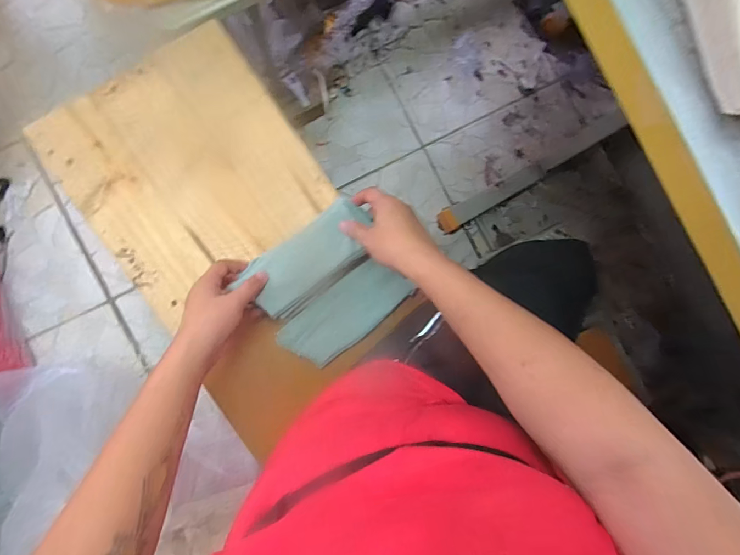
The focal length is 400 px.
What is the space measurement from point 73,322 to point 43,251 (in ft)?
0.58

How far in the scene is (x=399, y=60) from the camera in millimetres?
1019

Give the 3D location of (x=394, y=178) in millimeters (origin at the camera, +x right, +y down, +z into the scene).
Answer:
(63, -258, 1028)

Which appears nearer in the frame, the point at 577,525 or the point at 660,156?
the point at 577,525

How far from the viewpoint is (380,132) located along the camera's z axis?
1026 mm

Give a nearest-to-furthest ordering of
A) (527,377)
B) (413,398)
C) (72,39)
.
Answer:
(527,377) → (413,398) → (72,39)

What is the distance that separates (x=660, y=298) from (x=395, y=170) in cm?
71.9

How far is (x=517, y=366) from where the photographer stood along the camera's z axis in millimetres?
325

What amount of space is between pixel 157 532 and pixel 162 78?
543 millimetres

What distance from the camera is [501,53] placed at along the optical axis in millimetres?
1042

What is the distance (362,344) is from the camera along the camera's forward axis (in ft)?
1.75

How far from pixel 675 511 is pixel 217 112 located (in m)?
0.63

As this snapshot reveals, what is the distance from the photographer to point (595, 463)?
0.917ft

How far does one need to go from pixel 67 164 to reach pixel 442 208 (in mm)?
761

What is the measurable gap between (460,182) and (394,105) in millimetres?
266

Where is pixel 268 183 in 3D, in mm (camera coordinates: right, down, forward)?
(-143, -132, 558)

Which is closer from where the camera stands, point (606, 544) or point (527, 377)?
point (606, 544)

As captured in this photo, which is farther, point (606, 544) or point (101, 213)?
point (101, 213)

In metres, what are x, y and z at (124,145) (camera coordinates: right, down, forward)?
(-0.333, -0.180, 0.536)

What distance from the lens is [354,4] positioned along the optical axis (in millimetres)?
1005

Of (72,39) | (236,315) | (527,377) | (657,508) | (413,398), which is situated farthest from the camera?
(72,39)

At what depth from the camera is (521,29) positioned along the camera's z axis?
104.9 cm

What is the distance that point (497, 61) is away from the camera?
1042 millimetres
